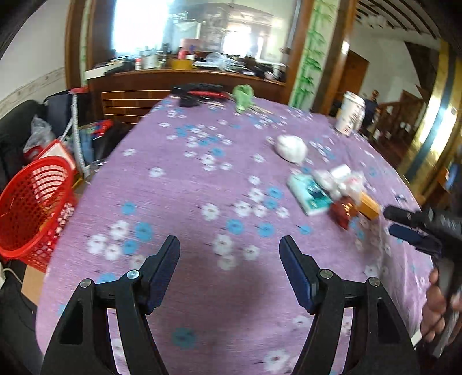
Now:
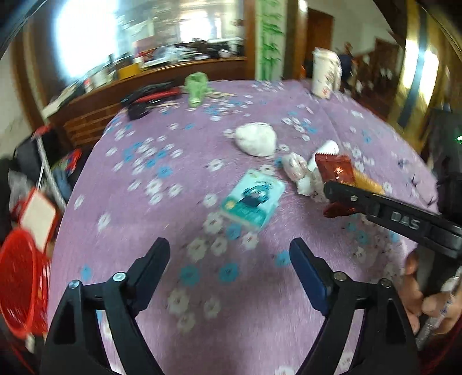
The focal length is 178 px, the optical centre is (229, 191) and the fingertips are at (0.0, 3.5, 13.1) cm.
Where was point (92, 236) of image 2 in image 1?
[142, 181]
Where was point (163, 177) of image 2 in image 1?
[216, 155]
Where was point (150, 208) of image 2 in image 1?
[203, 173]
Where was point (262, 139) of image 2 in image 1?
[298, 149]
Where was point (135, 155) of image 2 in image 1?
[189, 133]
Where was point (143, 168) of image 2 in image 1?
[197, 144]
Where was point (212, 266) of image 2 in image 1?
[254, 223]
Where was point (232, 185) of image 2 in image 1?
[271, 174]
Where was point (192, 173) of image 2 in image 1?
[240, 159]
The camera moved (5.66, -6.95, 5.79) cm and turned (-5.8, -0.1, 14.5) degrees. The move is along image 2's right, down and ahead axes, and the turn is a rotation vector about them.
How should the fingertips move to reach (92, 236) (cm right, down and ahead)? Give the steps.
Same point in image 1: (142, 181)
Lens distortion: too large to triangulate
Depth by eye ≈ 18.8 cm
Right of the camera ≈ -19.2 cm
Down from the camera ≈ 6.3 cm
From the fingertips = (right, down, depth) - fingertips = (-19.2, 6.3, 18.8) - (0.0, 3.5, 13.1) = (-19.2, 2.8, 5.7) cm
Between the fingers? no
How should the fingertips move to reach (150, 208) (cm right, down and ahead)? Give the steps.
Same point in image 1: (203, 173)
Lens distortion: too large to triangulate
Depth by eye ≈ 22.2 cm
Right of the camera ≈ -10.7 cm
Down from the camera ≈ 2.2 cm
From the fingertips = (right, down, depth) - fingertips = (-10.7, 2.2, 22.2) - (0.0, 3.5, 13.1) = (-10.7, -1.3, 9.1) cm
Between the fingers? no
